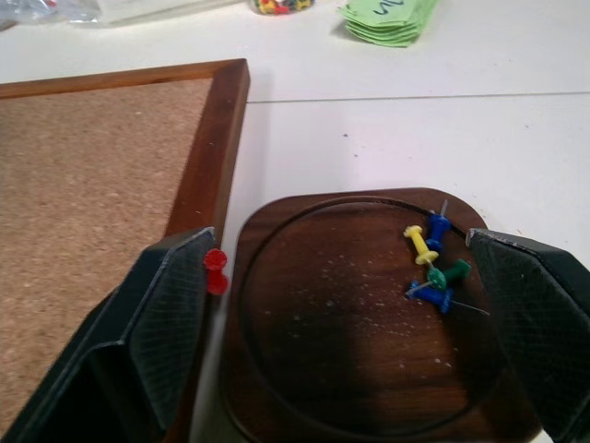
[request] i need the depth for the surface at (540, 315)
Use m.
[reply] About 0.070 metres
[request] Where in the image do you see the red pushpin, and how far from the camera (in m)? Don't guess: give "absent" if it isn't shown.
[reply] (216, 270), 0.101 metres
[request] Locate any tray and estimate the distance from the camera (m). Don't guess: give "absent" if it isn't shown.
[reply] (370, 322), 0.120 metres
